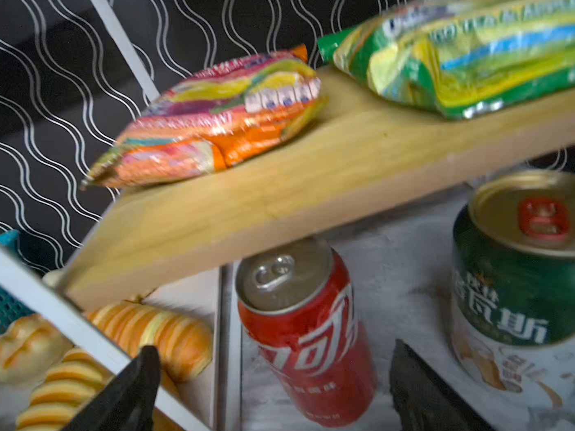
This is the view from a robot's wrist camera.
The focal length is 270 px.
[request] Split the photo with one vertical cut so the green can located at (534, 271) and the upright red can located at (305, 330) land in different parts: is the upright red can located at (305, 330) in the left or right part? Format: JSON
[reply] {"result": "left"}
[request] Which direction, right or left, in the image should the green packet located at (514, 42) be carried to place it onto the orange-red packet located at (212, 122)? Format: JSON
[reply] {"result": "left"}
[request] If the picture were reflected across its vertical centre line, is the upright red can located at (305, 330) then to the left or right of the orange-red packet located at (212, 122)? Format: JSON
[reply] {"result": "left"}
